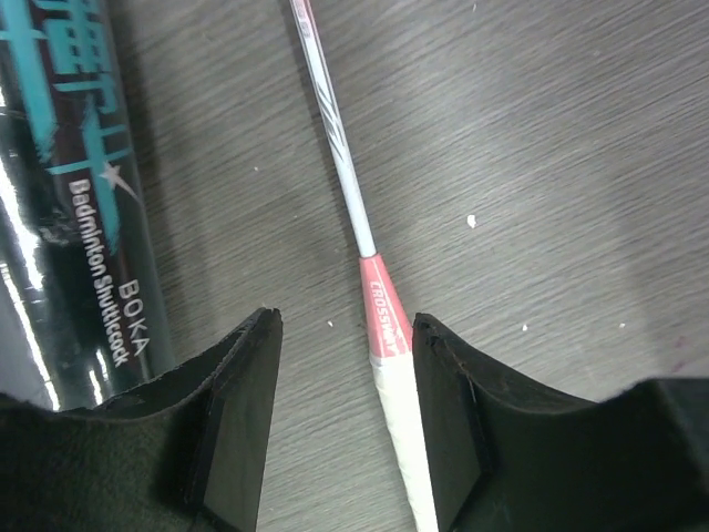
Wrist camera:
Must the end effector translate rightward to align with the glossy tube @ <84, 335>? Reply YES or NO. NO.
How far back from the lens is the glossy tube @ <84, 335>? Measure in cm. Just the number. 14.1
